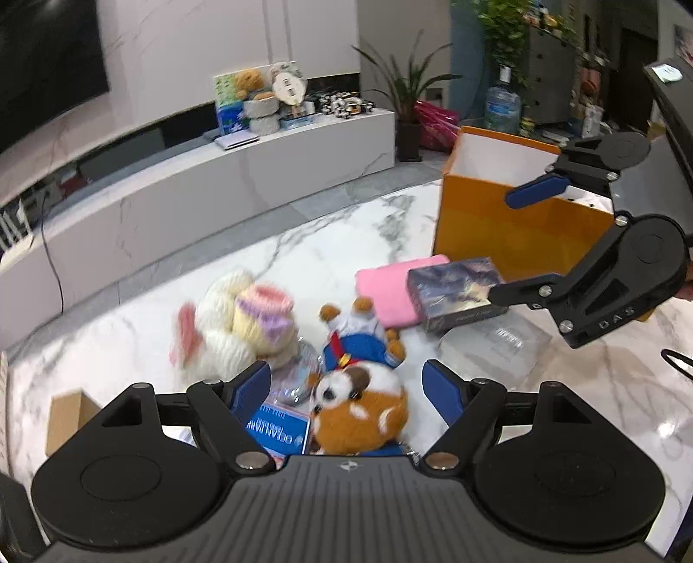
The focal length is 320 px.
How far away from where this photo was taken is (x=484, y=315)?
0.864 ft

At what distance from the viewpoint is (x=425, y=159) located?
4.992 feet

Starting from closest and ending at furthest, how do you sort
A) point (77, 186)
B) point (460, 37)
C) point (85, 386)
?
point (85, 386), point (77, 186), point (460, 37)

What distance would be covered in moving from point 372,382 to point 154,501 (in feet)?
0.52

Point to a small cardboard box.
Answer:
[65, 416]

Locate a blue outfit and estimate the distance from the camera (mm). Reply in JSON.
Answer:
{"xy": [366, 349], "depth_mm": 217}

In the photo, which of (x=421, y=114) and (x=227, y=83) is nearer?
(x=227, y=83)

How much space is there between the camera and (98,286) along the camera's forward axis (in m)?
0.94

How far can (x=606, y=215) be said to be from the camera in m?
0.21

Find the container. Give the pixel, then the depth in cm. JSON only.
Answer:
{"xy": [498, 225], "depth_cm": 27.6}

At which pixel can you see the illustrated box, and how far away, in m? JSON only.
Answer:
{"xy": [455, 290], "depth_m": 0.266}

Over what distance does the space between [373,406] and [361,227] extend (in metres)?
0.27

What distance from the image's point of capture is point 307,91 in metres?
1.25

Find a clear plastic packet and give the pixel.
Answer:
(507, 342)

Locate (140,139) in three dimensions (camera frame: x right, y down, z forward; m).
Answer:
(-0.825, -0.599, 1.013)

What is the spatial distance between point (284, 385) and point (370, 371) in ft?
0.25

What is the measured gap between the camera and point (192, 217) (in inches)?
41.65

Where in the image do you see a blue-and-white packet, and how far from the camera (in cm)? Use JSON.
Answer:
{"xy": [277, 429], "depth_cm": 20.0}

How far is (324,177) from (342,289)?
1067mm

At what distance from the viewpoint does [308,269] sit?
358 millimetres

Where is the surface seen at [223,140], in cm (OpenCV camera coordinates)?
(-46.5, -56.5, 109.2)

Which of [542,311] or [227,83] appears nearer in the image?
[542,311]

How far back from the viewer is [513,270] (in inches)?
11.83
